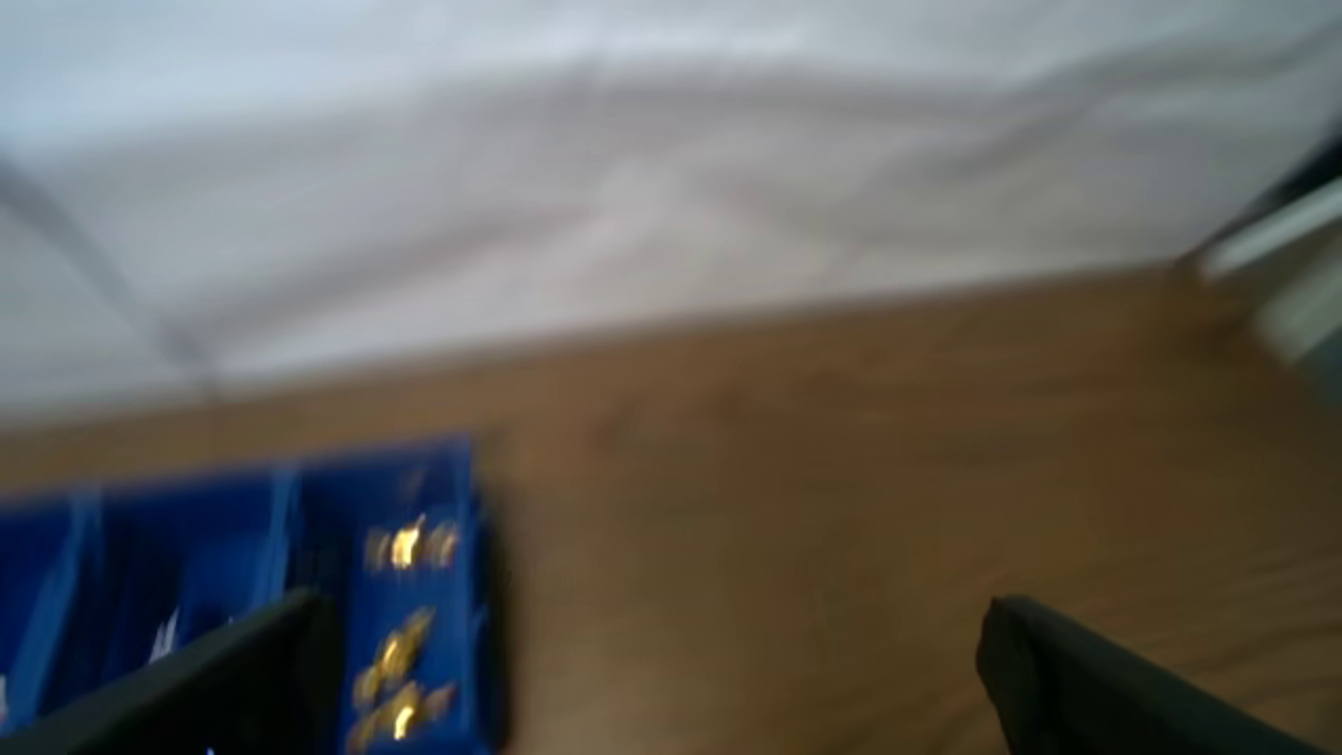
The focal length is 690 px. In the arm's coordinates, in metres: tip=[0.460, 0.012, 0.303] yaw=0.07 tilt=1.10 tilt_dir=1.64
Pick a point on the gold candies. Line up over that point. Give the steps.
Gold candies: at (401, 632)
Going straight down, the gripper lands: below the image
Gap right in the image ≈ -0.151 m
Gap up in the image ≈ 0.072 m
Image right, in the arm's axes = (cos(yaw), sin(yaw)) = (cos(0.07), sin(0.07)) = (0.998, 0.070)
Image up, in the arm's axes = (-sin(yaw), cos(yaw)) = (-0.070, 0.998)
Move = gap right * image right + gap up * image up = -0.151 * (0.998, 0.070) + 0.072 * (-0.070, 0.998) = (-0.156, 0.061) m
New position = tip + move = (0.460, 0.012) + (-0.156, 0.061) = (0.304, 0.073) m
Length of the move = sqrt((-0.156)^2 + 0.061^2) = 0.168 m
Already lined up (within 0.02 m)? 0.168 >= 0.02, so no
